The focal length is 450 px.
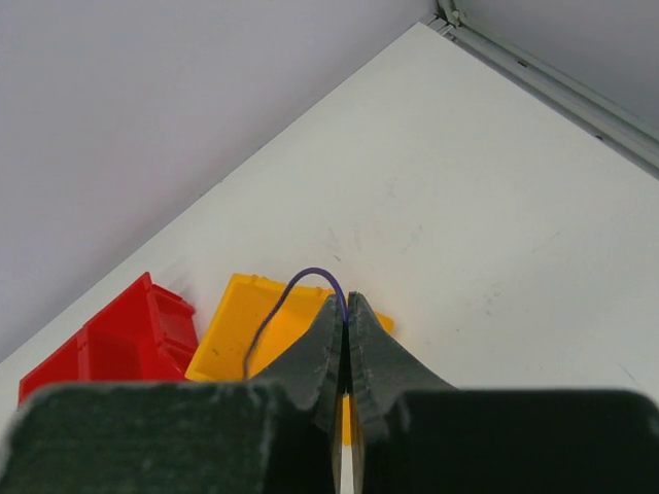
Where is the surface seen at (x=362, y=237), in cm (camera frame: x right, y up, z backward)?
(3.8, 1.3, -52.6)

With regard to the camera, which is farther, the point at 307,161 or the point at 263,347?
the point at 307,161

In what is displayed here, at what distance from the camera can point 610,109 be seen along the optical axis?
1.509 ft

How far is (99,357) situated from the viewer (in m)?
0.567

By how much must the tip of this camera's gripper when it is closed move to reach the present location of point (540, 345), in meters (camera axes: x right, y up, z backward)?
(0.176, -0.066, -0.220)

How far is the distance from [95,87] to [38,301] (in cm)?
40.4

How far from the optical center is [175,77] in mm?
625

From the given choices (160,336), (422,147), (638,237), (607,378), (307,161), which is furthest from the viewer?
(307,161)

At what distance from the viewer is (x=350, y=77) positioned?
27.64 inches

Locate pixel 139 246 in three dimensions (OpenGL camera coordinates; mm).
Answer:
(-330, 2, -776)

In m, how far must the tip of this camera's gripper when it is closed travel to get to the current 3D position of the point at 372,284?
0.342

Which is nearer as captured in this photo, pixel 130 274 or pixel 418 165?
pixel 418 165

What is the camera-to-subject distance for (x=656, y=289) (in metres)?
0.343

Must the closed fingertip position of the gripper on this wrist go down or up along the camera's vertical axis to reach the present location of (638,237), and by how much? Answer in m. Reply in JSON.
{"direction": "up", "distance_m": 0.026}

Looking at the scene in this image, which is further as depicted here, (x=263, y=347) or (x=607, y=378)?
(x=263, y=347)

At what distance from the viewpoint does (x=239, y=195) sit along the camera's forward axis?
69.5 cm

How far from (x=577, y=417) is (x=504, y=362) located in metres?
0.383

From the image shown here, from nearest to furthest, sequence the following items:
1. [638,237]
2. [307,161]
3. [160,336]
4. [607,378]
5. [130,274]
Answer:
[607,378], [638,237], [160,336], [307,161], [130,274]

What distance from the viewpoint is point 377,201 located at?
54.2 centimetres

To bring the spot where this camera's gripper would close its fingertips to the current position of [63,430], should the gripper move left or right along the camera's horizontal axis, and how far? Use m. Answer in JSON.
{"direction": "left", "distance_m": 0.022}

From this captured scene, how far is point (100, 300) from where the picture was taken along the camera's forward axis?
0.751m

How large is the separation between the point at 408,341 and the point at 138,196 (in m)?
0.509

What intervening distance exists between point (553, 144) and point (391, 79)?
0.276 m

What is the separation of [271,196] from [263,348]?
0.772 ft

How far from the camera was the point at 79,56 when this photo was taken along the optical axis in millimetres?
570

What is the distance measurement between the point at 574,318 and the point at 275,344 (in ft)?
1.022

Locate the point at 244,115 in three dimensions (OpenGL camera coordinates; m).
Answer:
(-0.134, 0.205, -0.693)
